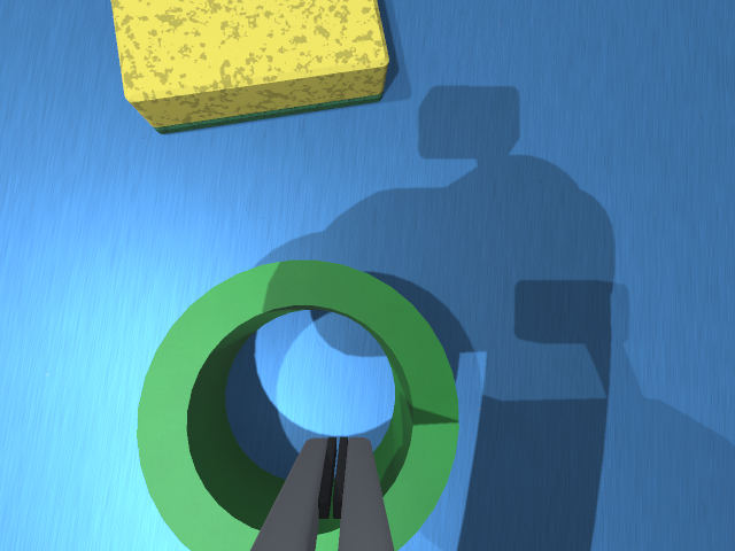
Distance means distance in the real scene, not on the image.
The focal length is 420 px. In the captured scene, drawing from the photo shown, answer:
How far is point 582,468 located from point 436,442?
96mm

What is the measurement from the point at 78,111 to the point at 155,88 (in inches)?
2.30

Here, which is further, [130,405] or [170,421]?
[130,405]

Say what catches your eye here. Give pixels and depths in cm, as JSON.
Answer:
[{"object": "sponge", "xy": [247, 59], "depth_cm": 17.3}]

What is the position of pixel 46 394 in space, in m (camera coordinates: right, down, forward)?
(-0.139, 0.051, 0.183)

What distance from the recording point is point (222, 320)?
5.70 inches

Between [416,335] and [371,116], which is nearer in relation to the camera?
[416,335]

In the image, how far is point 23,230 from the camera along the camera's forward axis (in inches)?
7.50

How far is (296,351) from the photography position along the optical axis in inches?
7.57

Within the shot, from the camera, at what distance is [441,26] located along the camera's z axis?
21.5 cm

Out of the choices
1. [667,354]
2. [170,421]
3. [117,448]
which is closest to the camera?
[170,421]

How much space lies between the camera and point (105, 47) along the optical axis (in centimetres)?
20.3

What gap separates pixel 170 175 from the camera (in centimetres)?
19.8

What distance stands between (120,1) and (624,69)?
23.9cm

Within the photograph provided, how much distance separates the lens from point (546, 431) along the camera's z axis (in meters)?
0.20

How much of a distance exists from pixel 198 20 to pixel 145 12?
0.84 inches

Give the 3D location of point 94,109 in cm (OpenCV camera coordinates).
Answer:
(-12.8, -7.8, 19.9)

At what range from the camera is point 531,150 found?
21.1 cm
